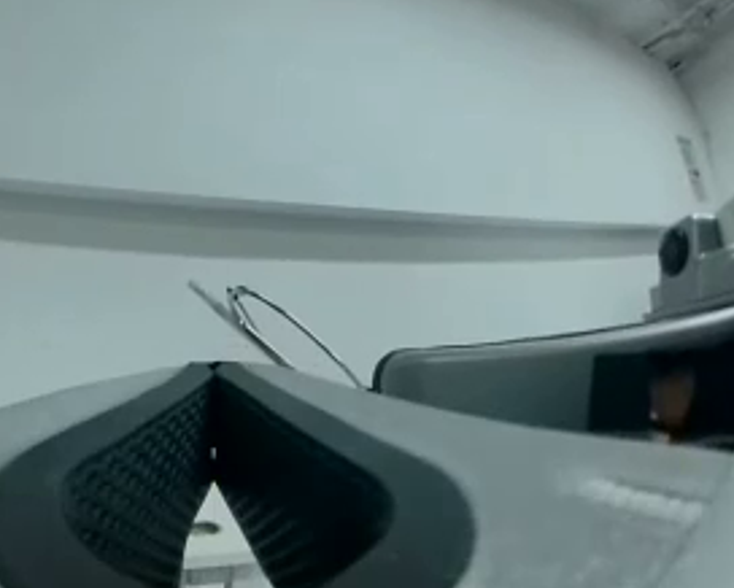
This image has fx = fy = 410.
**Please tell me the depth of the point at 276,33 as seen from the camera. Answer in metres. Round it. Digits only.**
1.3

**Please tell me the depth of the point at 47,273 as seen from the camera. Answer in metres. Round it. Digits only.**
1.0

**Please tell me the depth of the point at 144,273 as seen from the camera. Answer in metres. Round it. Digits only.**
1.1

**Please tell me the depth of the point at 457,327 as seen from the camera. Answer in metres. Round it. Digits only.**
1.7

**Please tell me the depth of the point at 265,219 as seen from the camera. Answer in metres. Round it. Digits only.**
1.4

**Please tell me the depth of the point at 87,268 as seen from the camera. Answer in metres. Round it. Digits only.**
1.0

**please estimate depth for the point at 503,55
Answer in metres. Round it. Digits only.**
2.0

